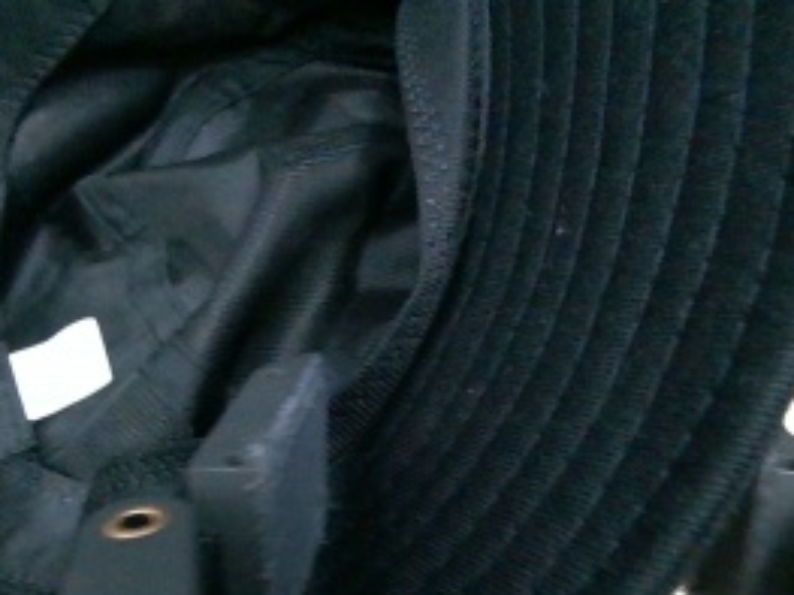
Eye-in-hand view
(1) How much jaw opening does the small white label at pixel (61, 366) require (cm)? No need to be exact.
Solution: 3
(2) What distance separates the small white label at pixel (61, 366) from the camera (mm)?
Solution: 196
